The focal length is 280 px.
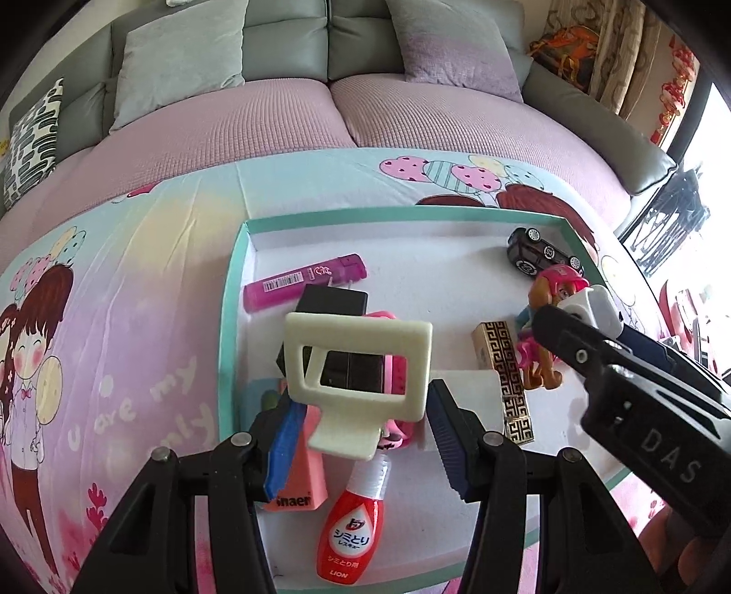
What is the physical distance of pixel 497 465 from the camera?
62 mm

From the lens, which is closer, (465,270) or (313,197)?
(465,270)

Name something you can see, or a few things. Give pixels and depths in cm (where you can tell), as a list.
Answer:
- gold patterned case (507,370): 15.0 cm
- magenta lighter (301,281)
- pink-helmeted toy dog (548,292): 13.8 cm
- black toy car (539,253): 18.8 cm
- black block (333,301): 15.3 cm
- pink-covered grey sofa (320,100): 45.3 cm

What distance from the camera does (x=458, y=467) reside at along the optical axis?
0.072 m

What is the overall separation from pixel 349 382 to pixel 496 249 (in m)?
0.175

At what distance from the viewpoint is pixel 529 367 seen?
0.145 m

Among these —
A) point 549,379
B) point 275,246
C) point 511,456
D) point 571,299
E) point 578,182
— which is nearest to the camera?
point 511,456

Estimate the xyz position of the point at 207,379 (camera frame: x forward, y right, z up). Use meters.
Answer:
(0.154, -0.099, -0.041)

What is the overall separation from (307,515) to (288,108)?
1.805 feet

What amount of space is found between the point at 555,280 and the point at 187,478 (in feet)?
0.641

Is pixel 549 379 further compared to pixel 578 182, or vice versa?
pixel 578 182

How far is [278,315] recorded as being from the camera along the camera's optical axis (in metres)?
0.175

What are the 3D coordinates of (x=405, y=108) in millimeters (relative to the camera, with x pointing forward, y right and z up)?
(395, 74, 364)

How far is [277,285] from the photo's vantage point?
0.174 m

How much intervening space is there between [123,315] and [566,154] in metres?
0.777

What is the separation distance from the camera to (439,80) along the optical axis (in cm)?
52.4

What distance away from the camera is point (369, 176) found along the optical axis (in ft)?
0.851

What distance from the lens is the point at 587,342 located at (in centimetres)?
8.0
